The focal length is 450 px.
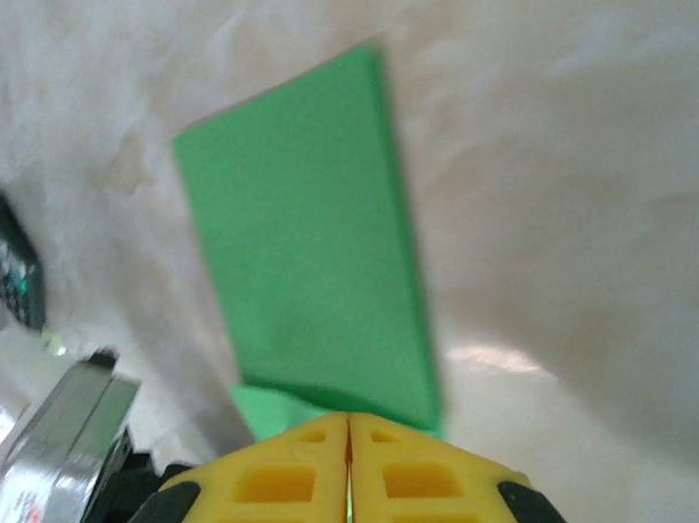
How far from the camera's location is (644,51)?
72mm

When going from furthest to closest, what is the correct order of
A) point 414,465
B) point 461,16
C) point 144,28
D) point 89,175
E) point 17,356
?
point 89,175 > point 144,28 > point 17,356 > point 461,16 > point 414,465

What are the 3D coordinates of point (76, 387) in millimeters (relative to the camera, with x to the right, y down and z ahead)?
(-86, 40, 140)

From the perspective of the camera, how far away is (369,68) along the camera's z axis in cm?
10.8

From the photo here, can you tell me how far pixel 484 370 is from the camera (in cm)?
10.8

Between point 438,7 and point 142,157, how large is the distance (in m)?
0.15

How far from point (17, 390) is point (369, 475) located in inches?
4.76

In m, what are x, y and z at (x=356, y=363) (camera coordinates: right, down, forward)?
(0.002, 0.032, 0.139)

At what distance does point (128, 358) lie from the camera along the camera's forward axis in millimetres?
290

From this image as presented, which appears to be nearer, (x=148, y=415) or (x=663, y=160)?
(x=663, y=160)

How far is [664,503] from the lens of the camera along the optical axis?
88 mm

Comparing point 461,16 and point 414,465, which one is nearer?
point 414,465

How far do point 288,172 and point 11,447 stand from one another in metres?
0.11

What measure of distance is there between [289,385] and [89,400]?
0.217 ft

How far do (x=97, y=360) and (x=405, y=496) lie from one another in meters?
0.13

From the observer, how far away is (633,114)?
75mm

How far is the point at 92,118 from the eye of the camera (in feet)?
0.75

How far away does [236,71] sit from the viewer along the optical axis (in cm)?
14.1

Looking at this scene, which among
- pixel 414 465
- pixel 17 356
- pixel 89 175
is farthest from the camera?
pixel 89 175

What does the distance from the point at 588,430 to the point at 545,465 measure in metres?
0.02

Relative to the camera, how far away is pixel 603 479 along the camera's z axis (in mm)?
95

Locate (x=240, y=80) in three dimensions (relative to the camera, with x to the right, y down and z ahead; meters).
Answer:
(-0.034, -0.057, 0.141)

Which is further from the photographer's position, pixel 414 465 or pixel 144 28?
pixel 144 28
